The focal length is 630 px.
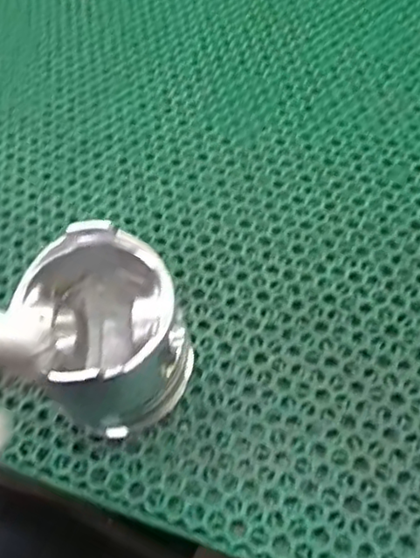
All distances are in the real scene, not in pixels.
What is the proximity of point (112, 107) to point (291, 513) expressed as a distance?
344 millimetres

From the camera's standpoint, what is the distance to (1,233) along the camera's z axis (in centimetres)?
46.8

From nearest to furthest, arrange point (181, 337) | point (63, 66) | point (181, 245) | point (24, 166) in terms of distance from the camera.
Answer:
point (181, 337)
point (181, 245)
point (24, 166)
point (63, 66)

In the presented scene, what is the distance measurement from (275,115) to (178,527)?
12.21 inches

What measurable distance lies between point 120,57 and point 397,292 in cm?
32.8

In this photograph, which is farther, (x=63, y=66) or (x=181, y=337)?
(x=63, y=66)

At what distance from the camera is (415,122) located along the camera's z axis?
478 millimetres

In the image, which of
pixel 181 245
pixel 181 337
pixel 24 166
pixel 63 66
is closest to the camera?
pixel 181 337

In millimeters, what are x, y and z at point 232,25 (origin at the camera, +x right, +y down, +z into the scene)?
(21, -236, 567)

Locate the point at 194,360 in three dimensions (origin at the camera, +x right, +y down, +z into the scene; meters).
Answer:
(-0.010, 0.049, 0.397)

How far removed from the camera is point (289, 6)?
1.881ft

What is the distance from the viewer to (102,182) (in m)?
0.481

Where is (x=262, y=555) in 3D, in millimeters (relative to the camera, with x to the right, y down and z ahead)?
(27, 141, 339)

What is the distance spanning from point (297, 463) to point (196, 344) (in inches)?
3.66

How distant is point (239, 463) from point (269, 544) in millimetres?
44

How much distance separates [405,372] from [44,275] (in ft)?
0.716

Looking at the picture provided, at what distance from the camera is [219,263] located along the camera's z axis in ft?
1.418

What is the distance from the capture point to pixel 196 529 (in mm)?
350

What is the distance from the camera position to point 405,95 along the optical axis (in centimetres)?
49.4

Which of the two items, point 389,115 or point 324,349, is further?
point 389,115

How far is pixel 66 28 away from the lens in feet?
1.919

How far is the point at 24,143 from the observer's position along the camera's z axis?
1.657ft

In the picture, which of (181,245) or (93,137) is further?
(93,137)
